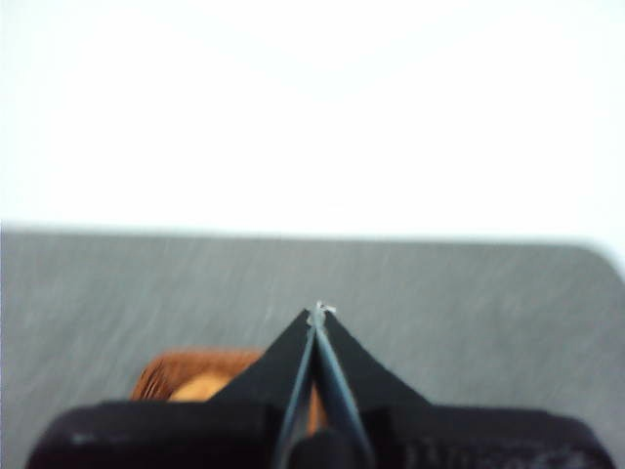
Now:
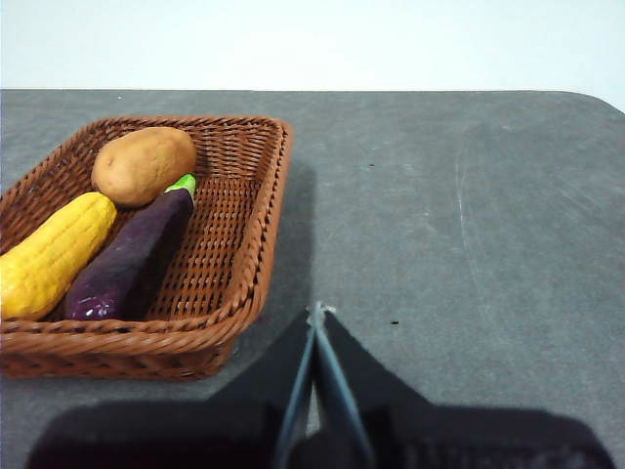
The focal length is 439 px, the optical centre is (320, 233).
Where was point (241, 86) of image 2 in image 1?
[273, 232]
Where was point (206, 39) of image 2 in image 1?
[242, 198]
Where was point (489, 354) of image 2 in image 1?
out of view
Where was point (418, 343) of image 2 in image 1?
out of view
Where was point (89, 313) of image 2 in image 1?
out of view
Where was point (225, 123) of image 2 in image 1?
hidden
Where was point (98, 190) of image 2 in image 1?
hidden
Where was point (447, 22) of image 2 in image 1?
[464, 190]
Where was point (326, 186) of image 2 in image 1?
hidden
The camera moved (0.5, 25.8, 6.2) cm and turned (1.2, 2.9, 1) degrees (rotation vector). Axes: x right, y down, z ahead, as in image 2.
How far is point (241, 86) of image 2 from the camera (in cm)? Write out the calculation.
Same point in image 1: (273, 232)
Lens distortion: small
Without the rotation = (273, 232) rotated by (-1.2, -2.9, -1) degrees = (250, 242)
Parallax in y = 242 − 86 = 156 px
Pixels from centre = 242 − 233 = 9 px
Depth = (focal length × move down − pixels from centre × move ahead) / parallax = (439 × 25.8 − 9 × 6.2) / 156 = (11326.2 − 55.8) / 156 = 11270.4 / 156 = 72.2 cm
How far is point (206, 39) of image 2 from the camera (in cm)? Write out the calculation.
Same point in image 1: (242, 198)
Lens distortion: small
Without the rotation = (242, 198) rotated by (-1.2, -2.9, -1) degrees = (218, 208)
Parallax in y = 208 − 39 = 169 px
Pixels from centre = 208 − 233 = -25 px
Depth = (focal length × move down − pixels from centre × move ahead) / parallax = (439 × 25.8 − (-25) × 6.2) / 169 = (11326.2 − (-155)) / 169 = 11481.2 / 169 = 67.9 cm
